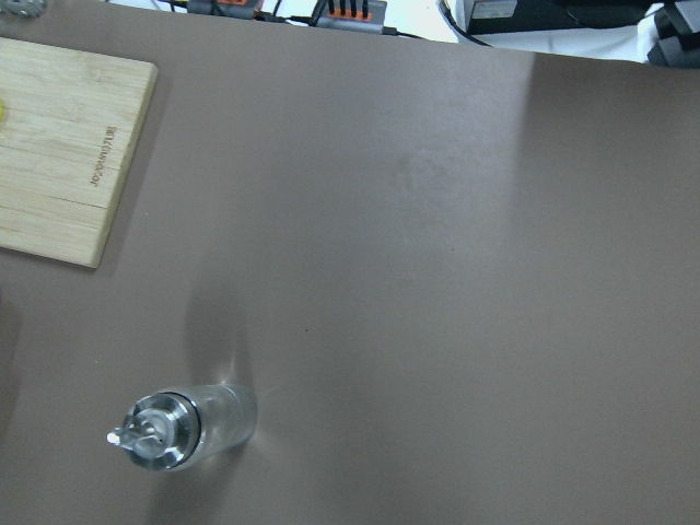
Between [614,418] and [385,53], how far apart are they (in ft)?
1.475

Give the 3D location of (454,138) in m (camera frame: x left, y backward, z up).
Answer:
(-0.111, -0.547, 0.133)

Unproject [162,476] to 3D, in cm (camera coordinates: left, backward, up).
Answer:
(18.7, -50.1, -21.4)

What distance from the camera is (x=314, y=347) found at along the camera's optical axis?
0.515 m

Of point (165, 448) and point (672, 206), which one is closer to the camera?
point (165, 448)

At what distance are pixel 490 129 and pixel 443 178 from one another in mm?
75

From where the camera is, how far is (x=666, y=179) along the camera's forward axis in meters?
0.523

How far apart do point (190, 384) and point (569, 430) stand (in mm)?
376

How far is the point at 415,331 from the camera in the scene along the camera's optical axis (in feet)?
1.678

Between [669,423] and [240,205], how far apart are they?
0.482 m

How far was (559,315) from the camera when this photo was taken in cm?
50.5

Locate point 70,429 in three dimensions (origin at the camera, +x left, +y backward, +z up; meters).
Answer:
(0.287, -0.516, -0.172)

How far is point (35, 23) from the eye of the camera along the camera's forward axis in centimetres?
60.5

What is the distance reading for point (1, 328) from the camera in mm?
541

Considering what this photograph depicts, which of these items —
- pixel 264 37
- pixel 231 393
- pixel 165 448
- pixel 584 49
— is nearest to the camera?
pixel 165 448

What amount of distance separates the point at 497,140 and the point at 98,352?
477 mm

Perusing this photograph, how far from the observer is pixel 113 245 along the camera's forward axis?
0.551 meters

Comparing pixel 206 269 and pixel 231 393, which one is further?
pixel 206 269

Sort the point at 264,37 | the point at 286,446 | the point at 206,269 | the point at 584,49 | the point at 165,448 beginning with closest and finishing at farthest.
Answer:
the point at 165,448, the point at 286,446, the point at 206,269, the point at 264,37, the point at 584,49

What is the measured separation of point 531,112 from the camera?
54.6 centimetres

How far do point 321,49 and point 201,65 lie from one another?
139 mm

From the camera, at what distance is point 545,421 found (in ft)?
1.602
